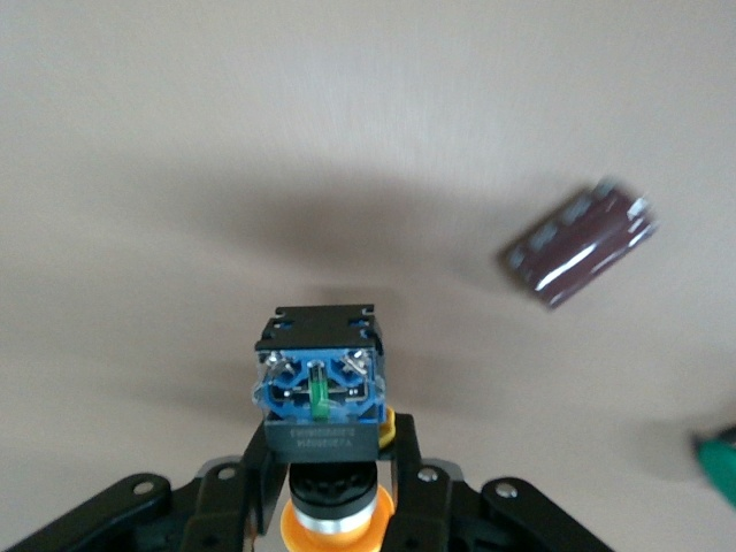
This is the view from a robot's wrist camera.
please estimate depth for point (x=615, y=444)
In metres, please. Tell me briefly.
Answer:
Relative to the camera, point (x=615, y=444) sits at a depth of 0.22 m.
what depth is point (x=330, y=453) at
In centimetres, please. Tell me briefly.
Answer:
Point (x=330, y=453) lies at roughly 13 cm from the camera.
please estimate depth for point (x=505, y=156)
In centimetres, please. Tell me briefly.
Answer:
Relative to the camera, point (x=505, y=156) sits at a depth of 19 cm.
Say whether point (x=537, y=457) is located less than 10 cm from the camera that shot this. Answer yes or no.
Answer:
no
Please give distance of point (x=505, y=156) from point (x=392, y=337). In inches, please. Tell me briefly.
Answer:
Measured point to point, point (x=505, y=156) and point (x=392, y=337) are 4 in apart.
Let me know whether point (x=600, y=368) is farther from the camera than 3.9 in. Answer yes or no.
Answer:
yes
